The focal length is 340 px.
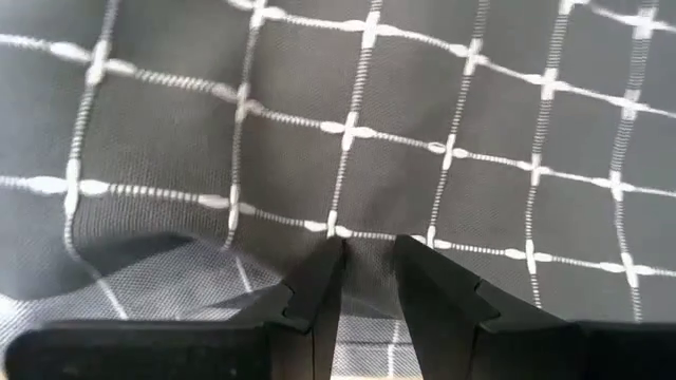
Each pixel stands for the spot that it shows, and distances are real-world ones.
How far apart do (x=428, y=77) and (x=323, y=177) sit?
0.05m

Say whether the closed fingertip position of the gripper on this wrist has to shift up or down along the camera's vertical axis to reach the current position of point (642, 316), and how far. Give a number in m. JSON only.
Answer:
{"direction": "down", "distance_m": 0.028}

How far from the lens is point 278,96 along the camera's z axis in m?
0.11

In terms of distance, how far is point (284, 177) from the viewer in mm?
109

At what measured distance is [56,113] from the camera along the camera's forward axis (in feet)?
0.29

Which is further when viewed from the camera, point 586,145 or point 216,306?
point 586,145

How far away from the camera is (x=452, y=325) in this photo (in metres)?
0.07

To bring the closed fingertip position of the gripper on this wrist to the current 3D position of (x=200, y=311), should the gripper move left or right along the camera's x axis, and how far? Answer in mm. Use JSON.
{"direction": "left", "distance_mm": 52}

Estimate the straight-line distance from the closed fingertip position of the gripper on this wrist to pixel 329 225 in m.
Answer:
0.02

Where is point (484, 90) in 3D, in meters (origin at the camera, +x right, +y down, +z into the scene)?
(0.051, -0.037, 0.122)

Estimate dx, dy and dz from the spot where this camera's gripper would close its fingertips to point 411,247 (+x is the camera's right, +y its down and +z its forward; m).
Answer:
(0.009, -0.004, -0.015)

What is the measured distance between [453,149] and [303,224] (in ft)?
0.19

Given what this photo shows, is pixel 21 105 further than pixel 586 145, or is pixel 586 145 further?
pixel 586 145

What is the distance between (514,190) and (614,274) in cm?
5.2

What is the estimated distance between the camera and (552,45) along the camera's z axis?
0.410ft

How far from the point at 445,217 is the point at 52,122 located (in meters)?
0.12

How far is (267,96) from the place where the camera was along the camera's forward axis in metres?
0.11

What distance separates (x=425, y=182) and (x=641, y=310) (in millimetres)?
100

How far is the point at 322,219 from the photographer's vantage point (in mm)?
111

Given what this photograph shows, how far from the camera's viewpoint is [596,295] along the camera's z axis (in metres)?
0.13

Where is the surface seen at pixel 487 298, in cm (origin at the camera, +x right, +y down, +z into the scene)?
(2.8, 2.0, 6.5)

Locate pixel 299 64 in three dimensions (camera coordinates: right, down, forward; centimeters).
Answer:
(-1.3, -4.1, 10.8)

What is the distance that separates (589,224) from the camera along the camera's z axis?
0.13 metres

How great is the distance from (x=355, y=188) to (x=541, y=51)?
8.6 cm

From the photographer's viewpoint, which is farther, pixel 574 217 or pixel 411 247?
pixel 574 217
